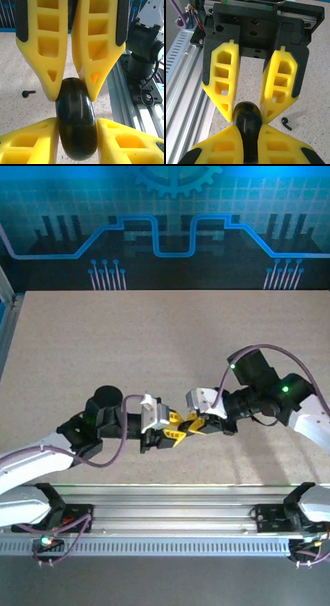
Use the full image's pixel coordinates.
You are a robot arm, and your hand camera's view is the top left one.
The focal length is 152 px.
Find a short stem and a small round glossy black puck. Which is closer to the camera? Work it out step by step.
Short stem: pixel (32, 91), depth ≈ 37.0 cm
Small round glossy black puck: pixel (75, 129), depth ≈ 7.1 cm
Depths: 7.1 < 37.0
Closer to the camera: small round glossy black puck
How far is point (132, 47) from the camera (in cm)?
34.1
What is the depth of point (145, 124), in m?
0.306
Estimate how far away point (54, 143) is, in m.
0.075
